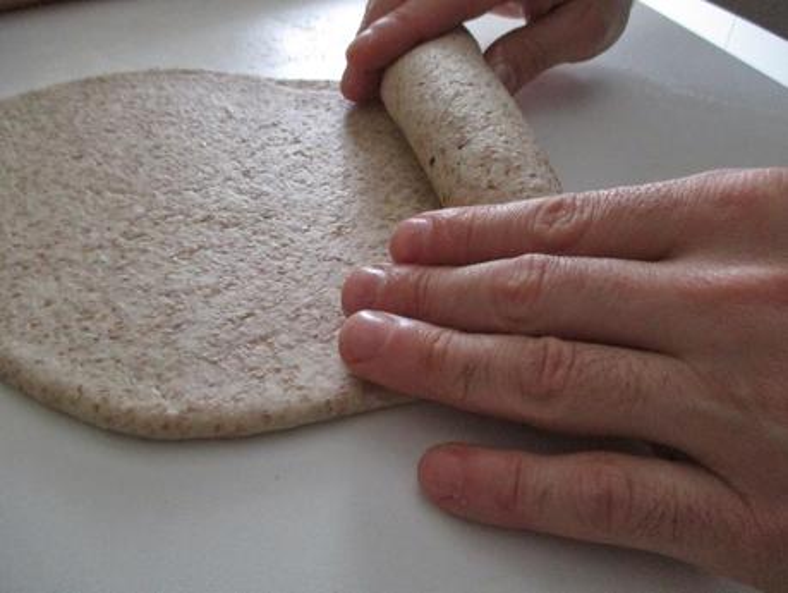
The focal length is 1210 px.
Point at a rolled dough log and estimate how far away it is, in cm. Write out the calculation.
Location: (464, 126)
Endpoints: (409, 54), (521, 198)
Span in pixels = √((521 - 409)² + (198 - 54)²) = 182 px
Real span ≈ 5.2 cm
Distance from the camera = focal length · real span / span in pixels = 1210 · 5.2 / 182 = 34.6 cm
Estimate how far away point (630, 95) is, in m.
0.43
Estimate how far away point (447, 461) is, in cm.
28.0
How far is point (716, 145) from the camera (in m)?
0.41
